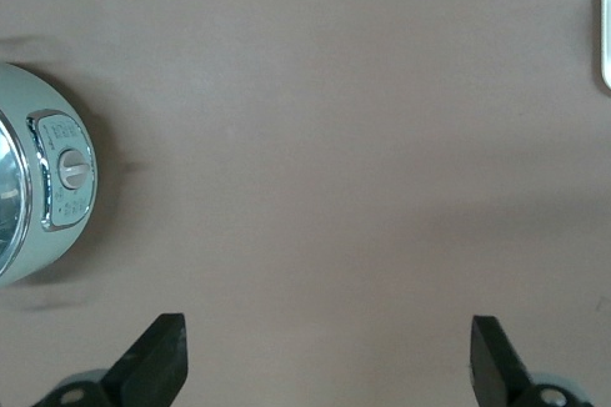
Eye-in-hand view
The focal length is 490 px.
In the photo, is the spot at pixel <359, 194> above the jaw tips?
yes

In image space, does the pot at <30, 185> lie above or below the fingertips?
above

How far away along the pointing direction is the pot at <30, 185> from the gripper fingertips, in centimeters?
27.5 centimeters

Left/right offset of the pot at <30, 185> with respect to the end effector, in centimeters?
28.9 centimeters left

